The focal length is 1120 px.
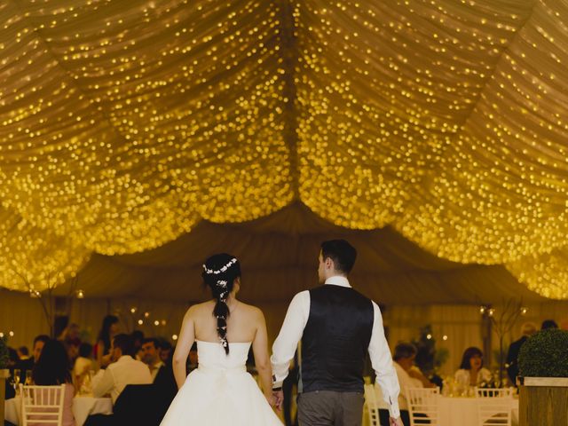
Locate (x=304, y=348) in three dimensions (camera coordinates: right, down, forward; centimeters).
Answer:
(9, 57, 468)

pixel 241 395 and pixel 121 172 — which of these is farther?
pixel 121 172

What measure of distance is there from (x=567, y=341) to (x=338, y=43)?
14.0 ft

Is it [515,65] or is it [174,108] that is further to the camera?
[174,108]

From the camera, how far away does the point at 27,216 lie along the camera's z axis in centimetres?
1303

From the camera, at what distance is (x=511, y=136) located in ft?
33.1

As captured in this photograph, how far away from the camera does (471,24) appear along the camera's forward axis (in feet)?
25.7

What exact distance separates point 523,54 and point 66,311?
1274 centimetres

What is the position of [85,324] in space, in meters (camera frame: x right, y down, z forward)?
(-3.70, 2.08, 20.91)

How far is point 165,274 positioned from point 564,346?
15061mm

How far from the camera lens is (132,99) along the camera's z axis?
10.5m

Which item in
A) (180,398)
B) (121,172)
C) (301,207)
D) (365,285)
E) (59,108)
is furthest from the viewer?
(365,285)

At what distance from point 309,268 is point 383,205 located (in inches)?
297

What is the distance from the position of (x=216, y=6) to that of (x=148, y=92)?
6.05 ft

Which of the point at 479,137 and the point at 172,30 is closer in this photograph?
the point at 172,30

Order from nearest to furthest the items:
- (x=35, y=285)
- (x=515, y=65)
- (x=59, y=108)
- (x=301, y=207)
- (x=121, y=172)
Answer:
(x=515, y=65), (x=59, y=108), (x=121, y=172), (x=35, y=285), (x=301, y=207)

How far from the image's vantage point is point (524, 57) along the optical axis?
26.6 feet

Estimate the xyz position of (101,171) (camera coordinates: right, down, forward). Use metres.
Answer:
(-2.01, -0.45, 12.34)

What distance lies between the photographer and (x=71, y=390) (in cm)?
848

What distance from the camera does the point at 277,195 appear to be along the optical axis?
17031 mm

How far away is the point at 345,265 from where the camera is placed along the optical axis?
467 cm

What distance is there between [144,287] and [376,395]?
38.2 ft

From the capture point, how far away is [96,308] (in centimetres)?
2120
